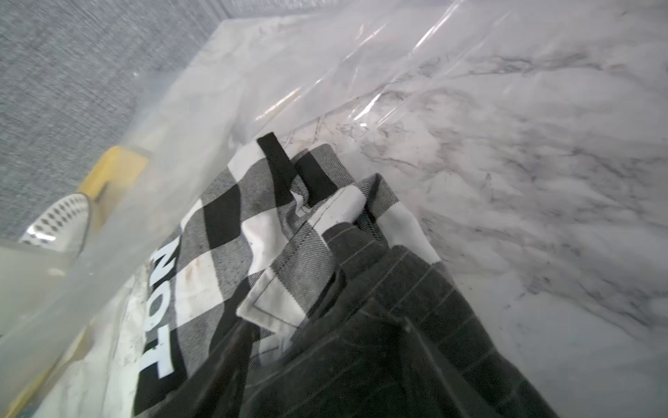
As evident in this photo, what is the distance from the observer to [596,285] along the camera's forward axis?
12.0 centimetres

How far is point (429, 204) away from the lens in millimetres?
171

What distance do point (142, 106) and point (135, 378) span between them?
44.0 cm

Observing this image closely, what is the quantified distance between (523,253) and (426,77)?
0.16 metres

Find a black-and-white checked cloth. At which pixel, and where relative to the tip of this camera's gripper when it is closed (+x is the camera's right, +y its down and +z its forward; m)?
(231, 224), offset (-0.070, -0.036, 0.078)

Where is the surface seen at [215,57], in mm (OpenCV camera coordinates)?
(-209, -259, 448)

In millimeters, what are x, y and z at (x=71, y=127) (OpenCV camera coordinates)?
(-433, -120, 398)

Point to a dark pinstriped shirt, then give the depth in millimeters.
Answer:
[379, 343], 93 millimeters

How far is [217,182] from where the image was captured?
0.19 m

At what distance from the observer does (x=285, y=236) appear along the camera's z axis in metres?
0.17

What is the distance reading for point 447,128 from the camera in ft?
0.62

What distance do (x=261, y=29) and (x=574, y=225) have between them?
1.585 ft

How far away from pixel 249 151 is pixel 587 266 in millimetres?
224

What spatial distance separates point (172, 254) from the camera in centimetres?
19.7

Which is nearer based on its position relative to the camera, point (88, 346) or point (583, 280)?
point (583, 280)

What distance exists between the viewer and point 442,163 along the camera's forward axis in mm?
179

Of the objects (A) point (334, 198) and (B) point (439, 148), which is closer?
(A) point (334, 198)

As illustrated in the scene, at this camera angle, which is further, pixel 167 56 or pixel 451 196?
pixel 167 56

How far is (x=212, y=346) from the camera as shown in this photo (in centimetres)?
14.3
